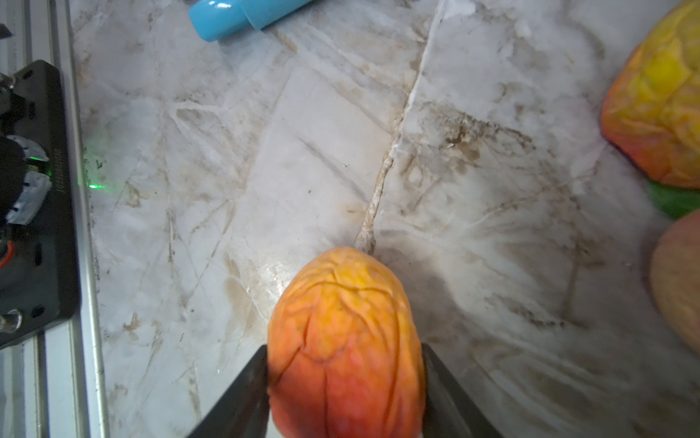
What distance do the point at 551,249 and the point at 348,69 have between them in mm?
144

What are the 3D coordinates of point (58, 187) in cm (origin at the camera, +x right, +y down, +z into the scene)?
(-20.5, -2.0, 17.5)

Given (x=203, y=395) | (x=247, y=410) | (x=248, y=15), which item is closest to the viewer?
(x=247, y=410)

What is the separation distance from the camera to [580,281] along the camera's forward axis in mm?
111

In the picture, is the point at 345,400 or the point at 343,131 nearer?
the point at 345,400

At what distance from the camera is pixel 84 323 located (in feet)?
0.521

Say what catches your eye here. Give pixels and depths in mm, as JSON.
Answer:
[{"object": "orange peach", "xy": [341, 322], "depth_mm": 73}]

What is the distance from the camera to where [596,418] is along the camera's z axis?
102 millimetres

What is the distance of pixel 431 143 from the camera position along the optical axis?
5.35 inches

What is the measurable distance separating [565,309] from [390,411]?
0.099 meters

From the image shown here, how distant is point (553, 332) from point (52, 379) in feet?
0.942

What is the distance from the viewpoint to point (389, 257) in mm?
129

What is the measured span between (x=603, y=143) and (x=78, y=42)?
0.382m

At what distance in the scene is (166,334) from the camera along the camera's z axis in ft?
0.481

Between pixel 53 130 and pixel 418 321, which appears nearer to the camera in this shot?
pixel 418 321

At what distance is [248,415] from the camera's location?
6.2cm

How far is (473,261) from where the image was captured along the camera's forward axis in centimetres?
12.1

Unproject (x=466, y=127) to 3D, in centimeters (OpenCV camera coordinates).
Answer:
(6.7, -4.6, 13.4)
